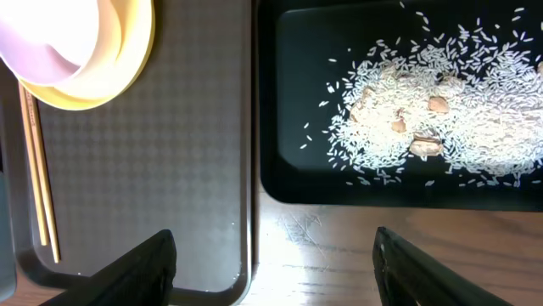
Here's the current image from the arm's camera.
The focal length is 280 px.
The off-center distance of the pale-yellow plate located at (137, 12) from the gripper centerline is 5.4 in to the left.
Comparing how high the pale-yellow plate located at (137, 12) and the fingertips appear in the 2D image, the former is higher.
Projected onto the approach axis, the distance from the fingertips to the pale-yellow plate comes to 9.4 in.
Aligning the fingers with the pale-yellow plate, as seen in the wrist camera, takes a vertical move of 3.3 in up.
